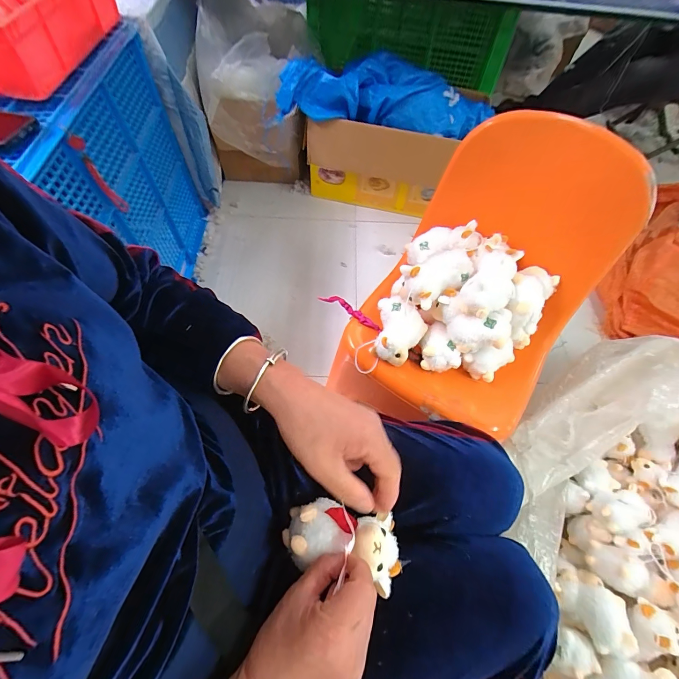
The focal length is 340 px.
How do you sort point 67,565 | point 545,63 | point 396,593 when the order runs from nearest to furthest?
point 67,565
point 396,593
point 545,63

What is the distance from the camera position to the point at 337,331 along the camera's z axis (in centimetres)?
96.5

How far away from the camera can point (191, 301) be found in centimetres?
34.9

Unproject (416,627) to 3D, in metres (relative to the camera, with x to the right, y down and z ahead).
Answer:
(0.070, 0.259, 0.307)

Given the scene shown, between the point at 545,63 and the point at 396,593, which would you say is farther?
the point at 545,63

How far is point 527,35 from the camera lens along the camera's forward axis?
1.473 m

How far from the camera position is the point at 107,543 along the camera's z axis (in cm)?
19.5

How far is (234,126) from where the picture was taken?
3.395 feet

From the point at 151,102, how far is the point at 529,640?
1.143 metres

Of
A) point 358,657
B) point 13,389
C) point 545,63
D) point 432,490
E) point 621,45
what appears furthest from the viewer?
point 545,63

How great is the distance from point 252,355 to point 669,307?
118.9cm

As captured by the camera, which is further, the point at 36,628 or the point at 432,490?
the point at 432,490

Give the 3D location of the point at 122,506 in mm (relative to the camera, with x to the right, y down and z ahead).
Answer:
(-133, 103, 210)

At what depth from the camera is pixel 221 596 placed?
28.0 centimetres

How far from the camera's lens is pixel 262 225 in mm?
1184

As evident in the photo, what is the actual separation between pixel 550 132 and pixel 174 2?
949mm

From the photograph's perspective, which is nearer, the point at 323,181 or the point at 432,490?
the point at 432,490

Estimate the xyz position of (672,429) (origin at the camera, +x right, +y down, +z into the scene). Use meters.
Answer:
(0.636, 0.172, 0.653)

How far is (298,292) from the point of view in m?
1.072

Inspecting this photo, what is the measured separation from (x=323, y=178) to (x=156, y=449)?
1.102m

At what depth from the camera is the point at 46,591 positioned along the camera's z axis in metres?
0.166

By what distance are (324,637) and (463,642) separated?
13.9 centimetres

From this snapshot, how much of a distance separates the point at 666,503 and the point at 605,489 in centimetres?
11.0
